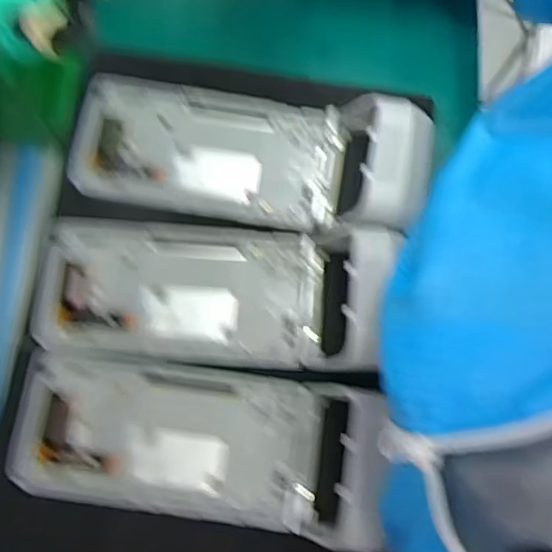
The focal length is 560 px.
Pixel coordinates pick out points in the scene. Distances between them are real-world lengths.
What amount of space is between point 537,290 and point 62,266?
279 mm

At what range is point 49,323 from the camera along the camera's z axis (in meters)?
0.35

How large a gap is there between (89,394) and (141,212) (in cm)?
11.9

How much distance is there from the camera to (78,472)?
0.33 meters

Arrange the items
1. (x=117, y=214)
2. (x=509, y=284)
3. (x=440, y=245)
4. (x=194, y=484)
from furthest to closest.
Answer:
(x=117, y=214), (x=194, y=484), (x=440, y=245), (x=509, y=284)

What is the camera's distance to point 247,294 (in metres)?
0.36

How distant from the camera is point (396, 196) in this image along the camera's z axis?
330 mm

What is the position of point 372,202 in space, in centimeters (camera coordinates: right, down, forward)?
(5.7, -4.3, 33.1)

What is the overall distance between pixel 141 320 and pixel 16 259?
0.10m

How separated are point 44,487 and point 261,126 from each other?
0.26 metres

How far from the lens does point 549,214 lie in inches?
8.55

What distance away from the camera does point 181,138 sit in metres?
0.38

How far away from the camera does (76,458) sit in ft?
1.09

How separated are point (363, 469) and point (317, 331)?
0.09 metres

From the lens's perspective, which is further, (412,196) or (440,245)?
(412,196)

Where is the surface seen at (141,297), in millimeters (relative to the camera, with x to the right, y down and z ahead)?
(-85, 14, 357)

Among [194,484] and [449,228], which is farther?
[194,484]

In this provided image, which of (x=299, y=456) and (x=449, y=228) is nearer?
(x=449, y=228)

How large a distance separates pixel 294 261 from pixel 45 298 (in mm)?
158

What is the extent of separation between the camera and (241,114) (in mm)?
387

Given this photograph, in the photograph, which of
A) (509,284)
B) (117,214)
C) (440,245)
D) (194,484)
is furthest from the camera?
(117,214)

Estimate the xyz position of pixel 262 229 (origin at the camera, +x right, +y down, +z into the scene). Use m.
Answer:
(-0.009, -0.030, 0.366)

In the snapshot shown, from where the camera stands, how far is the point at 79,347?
346mm
